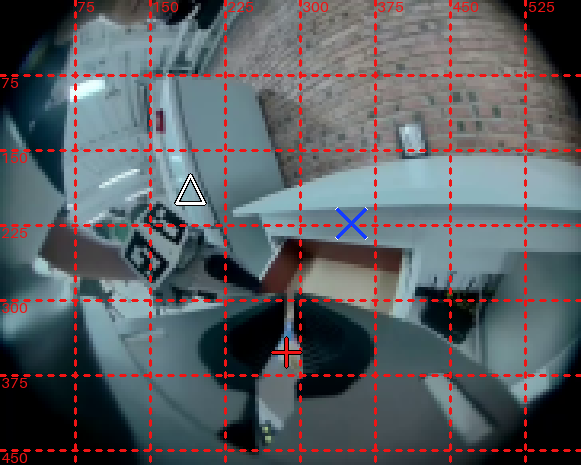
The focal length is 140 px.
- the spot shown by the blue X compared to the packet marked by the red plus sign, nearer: The spot shown by the blue X.
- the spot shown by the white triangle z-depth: 52.0 cm.
